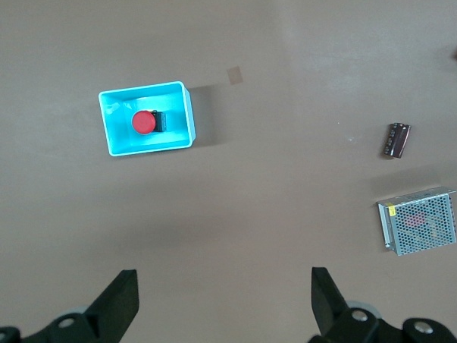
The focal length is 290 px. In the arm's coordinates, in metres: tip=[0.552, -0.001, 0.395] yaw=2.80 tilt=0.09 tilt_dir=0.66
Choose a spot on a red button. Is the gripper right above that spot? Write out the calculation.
Red button: at (144, 122)
Spot straight below the gripper: (249, 163)
Offset right in the picture ~ -0.168 m
Offset up in the picture ~ 0.081 m
Picture right, in the arm's axes = (cos(yaw), sin(yaw)) = (cos(2.80), sin(2.80)) = (-0.942, 0.335)
Picture up, in the arm's axes = (-sin(yaw), cos(yaw)) = (-0.335, -0.942)
Move = offset right * picture right + offset up * picture up = -0.168 * (-0.942, 0.335) + 0.081 * (-0.335, -0.942) = (0.131, -0.133) m
New position = tip + move = (0.552, -0.001) + (0.131, -0.133) = (0.683, -0.134) m
Length of the move = sqrt(0.131**2 + (-0.133)**2) = 0.187 m
Lined up (within 0.02 m)? 0.187 >= 0.02, so no
